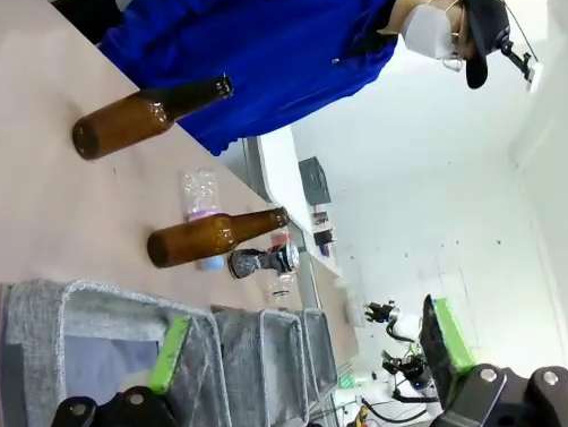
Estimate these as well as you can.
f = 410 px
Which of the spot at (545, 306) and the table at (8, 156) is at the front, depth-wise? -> the table at (8, 156)
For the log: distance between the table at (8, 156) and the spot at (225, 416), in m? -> 0.38 m
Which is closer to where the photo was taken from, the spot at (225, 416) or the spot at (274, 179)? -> the spot at (225, 416)
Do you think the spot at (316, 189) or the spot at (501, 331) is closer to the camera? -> the spot at (316, 189)
